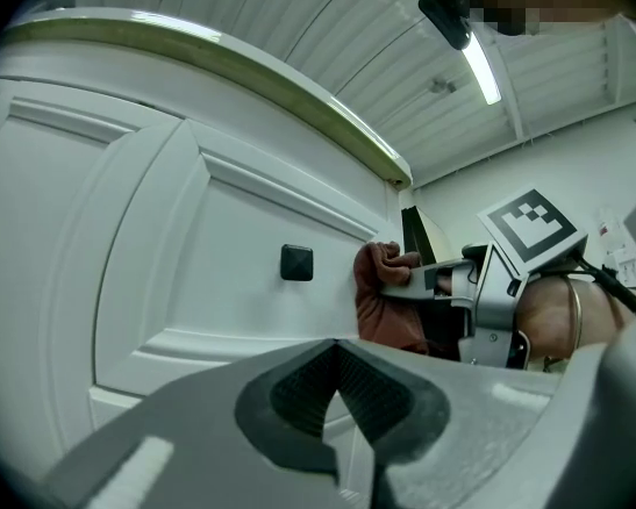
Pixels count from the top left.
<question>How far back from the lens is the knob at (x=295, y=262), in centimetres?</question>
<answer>Roughly 15.0 centimetres.</answer>
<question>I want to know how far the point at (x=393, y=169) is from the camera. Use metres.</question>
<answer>0.277 metres from the camera.</answer>
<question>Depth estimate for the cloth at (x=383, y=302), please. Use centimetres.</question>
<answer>The depth is 18.4 centimetres.</answer>
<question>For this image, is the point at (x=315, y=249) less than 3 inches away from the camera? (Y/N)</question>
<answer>N</answer>
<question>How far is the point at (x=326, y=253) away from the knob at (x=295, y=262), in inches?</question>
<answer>~2.0 inches</answer>
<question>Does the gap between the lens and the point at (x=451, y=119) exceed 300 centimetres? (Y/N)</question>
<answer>N</answer>
